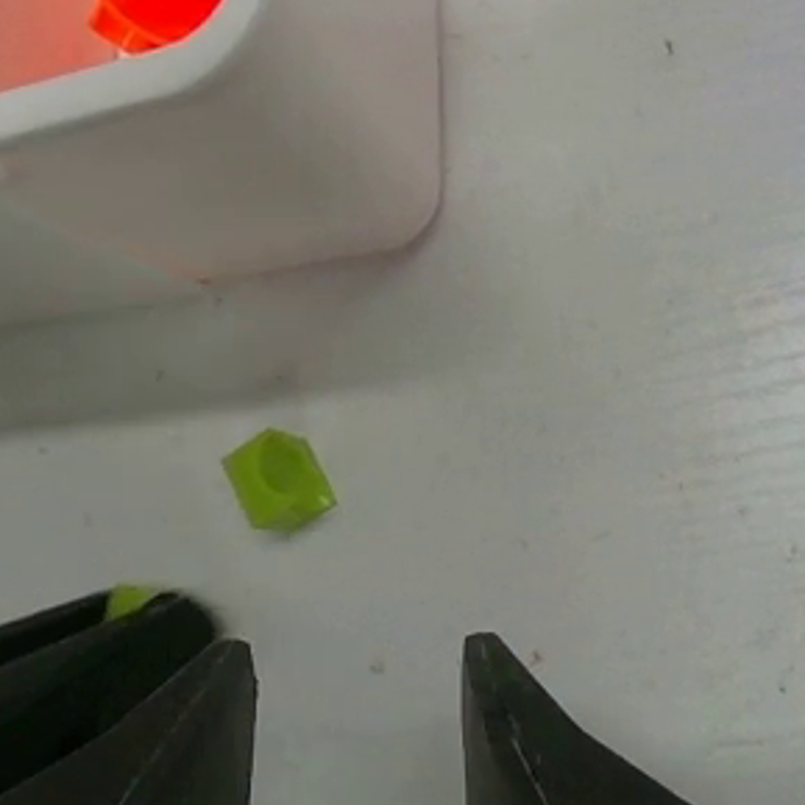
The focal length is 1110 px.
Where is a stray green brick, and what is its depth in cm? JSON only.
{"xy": [274, 474], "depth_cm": 22.1}
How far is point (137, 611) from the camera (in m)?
0.22
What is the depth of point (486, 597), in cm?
21.4
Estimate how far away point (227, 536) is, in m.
0.24
